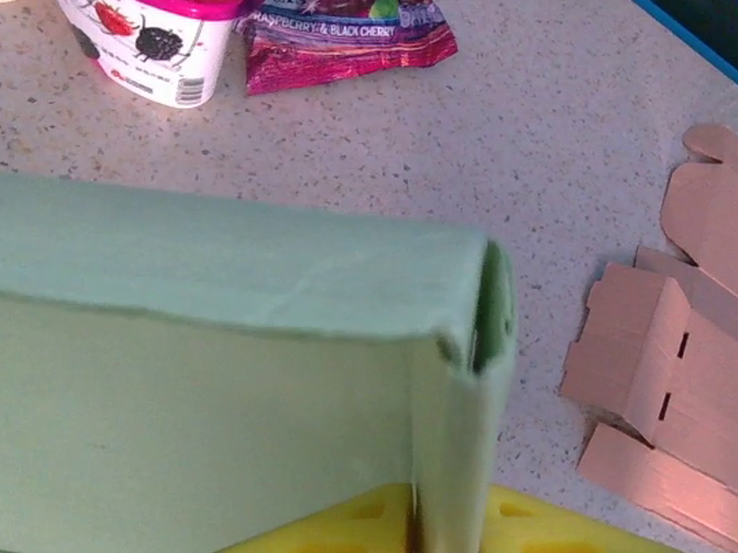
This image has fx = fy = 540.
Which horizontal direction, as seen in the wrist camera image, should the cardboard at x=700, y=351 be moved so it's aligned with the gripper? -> left
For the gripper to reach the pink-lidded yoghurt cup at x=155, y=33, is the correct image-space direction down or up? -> up
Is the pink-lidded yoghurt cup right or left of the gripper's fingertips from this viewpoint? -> left
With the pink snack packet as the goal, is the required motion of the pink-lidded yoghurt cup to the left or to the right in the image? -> right
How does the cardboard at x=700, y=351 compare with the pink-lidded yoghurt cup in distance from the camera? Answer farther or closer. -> farther
